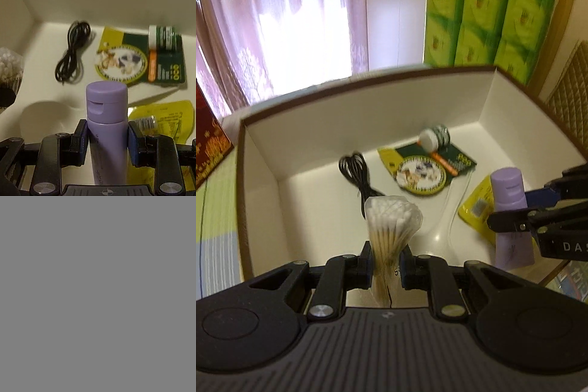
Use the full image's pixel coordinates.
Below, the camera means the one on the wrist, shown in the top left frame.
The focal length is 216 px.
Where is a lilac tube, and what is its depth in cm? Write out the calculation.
Position in the image: (106, 117)
Opposite edges: (89, 133), (127, 132)
Apparent size = √((127 − 89)² + (133 − 132)²) = 38 px
Real size ≈ 2.1 cm
Depth = focal length × real size ÷ apparent size = 216 × 2.1 ÷ 38 = 11.9 cm
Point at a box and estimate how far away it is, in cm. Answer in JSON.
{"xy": [136, 1], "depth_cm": 25.6}
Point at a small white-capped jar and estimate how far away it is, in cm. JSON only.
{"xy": [161, 37], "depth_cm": 25.4}
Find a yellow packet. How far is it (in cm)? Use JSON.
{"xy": [162, 119], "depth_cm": 21.6}
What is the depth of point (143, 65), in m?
0.25
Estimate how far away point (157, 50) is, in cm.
26.4
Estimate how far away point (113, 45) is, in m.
0.28
